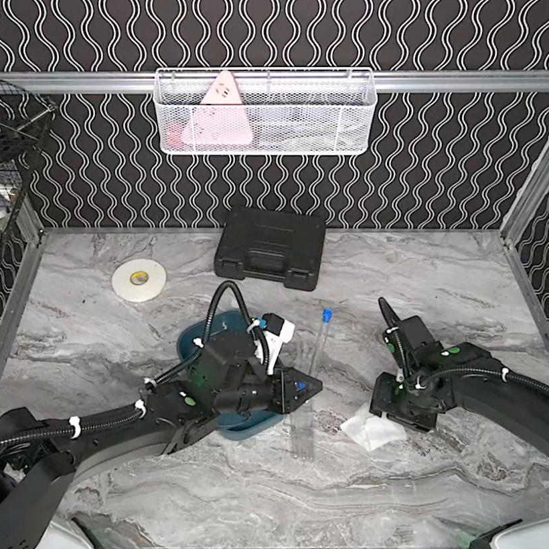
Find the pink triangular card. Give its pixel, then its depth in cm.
(220, 119), 88.0 cm
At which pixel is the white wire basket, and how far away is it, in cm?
(203, 111), 91.3 cm
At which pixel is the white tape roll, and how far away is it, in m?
(136, 280), 1.138 m
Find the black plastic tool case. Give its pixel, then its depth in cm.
(283, 248), 114.0 cm
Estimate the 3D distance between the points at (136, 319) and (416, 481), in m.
0.628
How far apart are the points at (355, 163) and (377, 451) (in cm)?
62.0
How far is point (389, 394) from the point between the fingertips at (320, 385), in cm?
11.6
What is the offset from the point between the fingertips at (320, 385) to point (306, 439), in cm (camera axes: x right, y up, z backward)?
-1.0, -11.8, -10.2
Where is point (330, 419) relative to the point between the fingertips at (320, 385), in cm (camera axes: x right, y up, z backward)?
3.8, -8.9, -13.0
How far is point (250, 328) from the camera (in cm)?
75.0
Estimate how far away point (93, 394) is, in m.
0.966
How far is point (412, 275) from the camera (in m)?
1.149
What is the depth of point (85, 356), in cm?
101.4
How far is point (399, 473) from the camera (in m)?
0.866
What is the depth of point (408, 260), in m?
1.182
